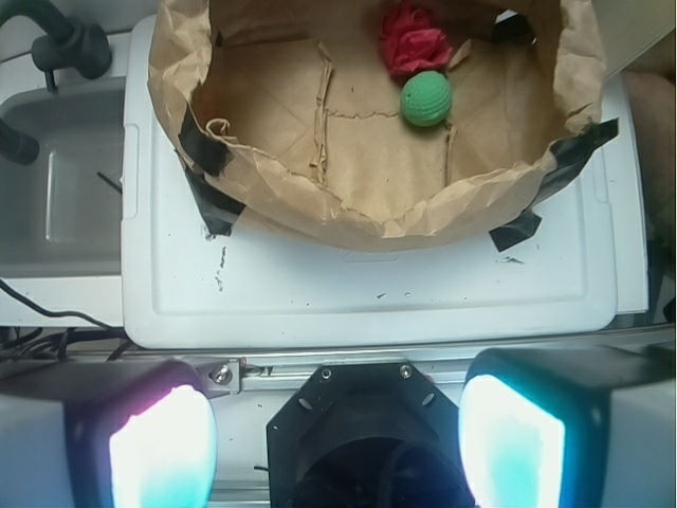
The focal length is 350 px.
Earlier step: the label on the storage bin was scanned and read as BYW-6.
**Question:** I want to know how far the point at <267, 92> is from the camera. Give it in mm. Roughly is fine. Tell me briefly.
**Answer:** Maybe 288 millimetres.

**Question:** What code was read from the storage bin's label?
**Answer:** BYW-6

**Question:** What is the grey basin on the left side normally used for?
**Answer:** It looks like a sink, which is normally used for washing things with water.

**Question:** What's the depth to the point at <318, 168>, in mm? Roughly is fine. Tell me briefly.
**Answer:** Roughly 282 millimetres.

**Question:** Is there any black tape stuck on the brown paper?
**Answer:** Yes, there is.

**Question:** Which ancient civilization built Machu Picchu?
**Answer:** Machu Picchu was built by the Inca in the 15th century.

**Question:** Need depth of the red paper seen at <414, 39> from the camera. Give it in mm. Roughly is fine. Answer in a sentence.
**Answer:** I'd estimate 258 millimetres.

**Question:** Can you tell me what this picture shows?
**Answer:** A view from above of an open brown paper bag holding a green ball and a crumpled red item, resting on a white lid beside a grey sink, with gripper parts along the bottom edge.

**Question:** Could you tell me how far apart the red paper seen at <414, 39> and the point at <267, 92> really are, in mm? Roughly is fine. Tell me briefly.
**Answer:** approx 123 millimetres

